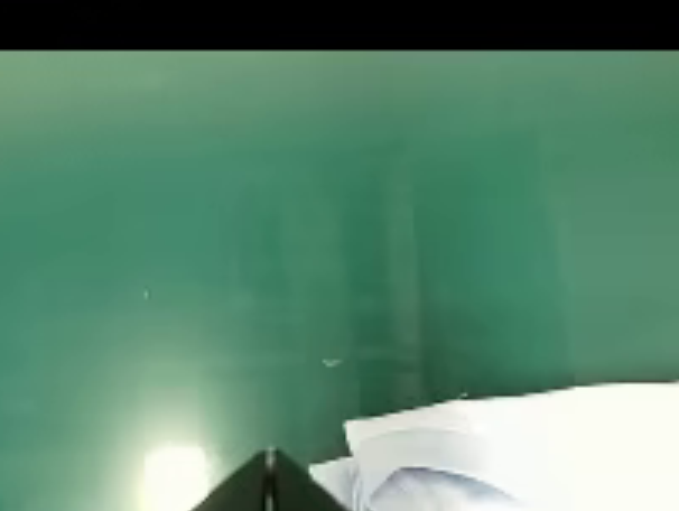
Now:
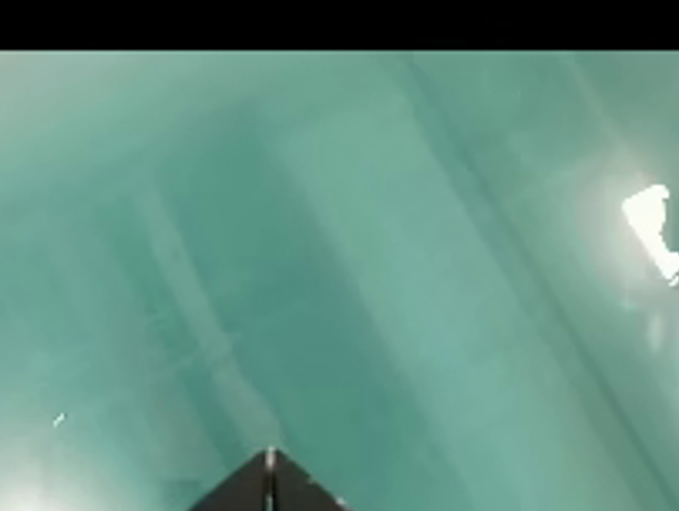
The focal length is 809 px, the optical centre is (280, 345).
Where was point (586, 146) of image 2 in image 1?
out of view
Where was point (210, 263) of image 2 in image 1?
[665, 307]
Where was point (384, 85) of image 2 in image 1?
out of view
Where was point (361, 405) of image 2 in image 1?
out of view
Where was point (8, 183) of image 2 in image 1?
[497, 163]
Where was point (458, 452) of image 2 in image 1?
out of view
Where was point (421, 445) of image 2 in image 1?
out of view
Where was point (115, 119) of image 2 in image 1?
[618, 135]
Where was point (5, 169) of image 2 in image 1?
[498, 149]
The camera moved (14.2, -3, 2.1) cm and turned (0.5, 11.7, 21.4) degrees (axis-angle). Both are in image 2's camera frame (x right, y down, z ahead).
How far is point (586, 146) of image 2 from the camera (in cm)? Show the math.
Match in image 1: out of view, so can't triangulate
Estimated depth ~ 48.7 cm
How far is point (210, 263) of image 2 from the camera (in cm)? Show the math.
Match in image 1: (665, 307)
Lens distortion: small
Without the rotation = (665, 307) rotated by (-0.5, -11.7, -21.4) degrees = (446, 217)
Parallax in x = 446 - 210 = 236 px
Pixels from centre = 446 - 280 = 166 px
Depth = (focal length * move right - pixels from centre * move ahead) / parallax = (809 * 14.2 - 166 * 2.1) / 236 = (11487.8 - 348.6) / 236 = 11139.2 / 236 = 47.2 cm
